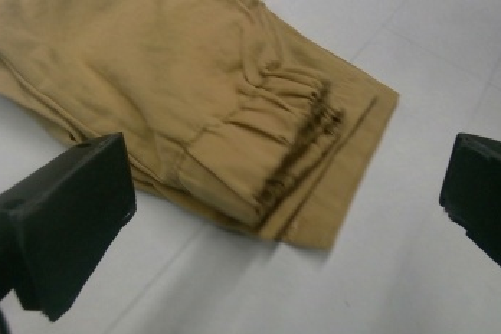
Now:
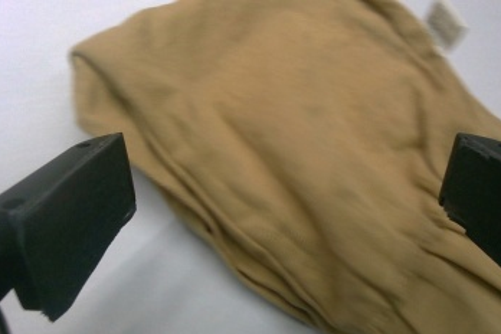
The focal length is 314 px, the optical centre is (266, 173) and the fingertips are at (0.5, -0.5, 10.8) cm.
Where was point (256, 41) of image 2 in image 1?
[116, 8]
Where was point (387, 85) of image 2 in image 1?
[221, 28]
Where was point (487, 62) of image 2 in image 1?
[320, 10]
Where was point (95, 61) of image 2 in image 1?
out of view
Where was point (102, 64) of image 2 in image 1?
out of view
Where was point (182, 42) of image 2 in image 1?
[51, 12]
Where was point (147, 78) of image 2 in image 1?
[12, 35]
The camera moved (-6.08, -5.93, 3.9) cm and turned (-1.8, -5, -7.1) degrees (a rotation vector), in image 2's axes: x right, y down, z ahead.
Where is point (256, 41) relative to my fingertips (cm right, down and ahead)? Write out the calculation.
Same point in image 1: (116, 8)
Lens distortion: small
Without the rotation = (116, 8) rotated by (1.8, 5, 7.1) degrees = (167, -14)
Disparity in x = 167 − 256 = -89 px
Pixels from centre = 167 − 266 = -99 px
Depth = (focal length × move right − pixels from centre × move ahead) / disparity = (314 × (-6.08) − (-99) × 3.9) / (-89) = (-1909.12 − (-386.1)) / (-89) = -1523.02 / (-89) = 17.1 cm
Right of the camera = (x − centre x) × depth / focal length = (256 − 266) × 17.1 / 314 = -0.5 cm
Down from the camera = (y − centre y) × depth / focal length = (41 − 173) × 17.1 / 314 = -7.2 cm
Offset = (right, down, depth) − fingertips = (-0.5, -7.2, 17.1) − (0.5, -0.5, 10.8) = (-1.0, -6.7, 6.3) cm
Between the fingers? no
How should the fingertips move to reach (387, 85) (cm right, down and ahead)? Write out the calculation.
Same point in image 1: (221, 28)
Lens distortion: small
Without the rotation = (221, 28) rotated by (1.8, 5, 7.1) degrees = (267, 14)
Disparity in x = 267 − 387 = -120 px
Pixels from centre = 267 − 266 = 1 px
Depth = (focal length × move right − pixels from centre × move ahead) / disparity = (314 × (-6.08) − 1 × 3.9) / (-120) = (-1909.12 − 3.9) / (-120) = -1913.02 / (-120) = 15.9 cm
Right of the camera = (x − centre x) × depth / focal length = (387 − 266) × 15.9 / 314 = 6.1 cm
Down from the camera = (y − centre y) × depth / focal length = (85 − 173) × 15.9 / 314 = -4.5 cm
Offset = (right, down, depth) − fingertips = (6.1, -4.5, 15.9) − (0.5, -0.5, 10.8) = (5.6, -4.0, 5.1) cm
Between the fingers? no
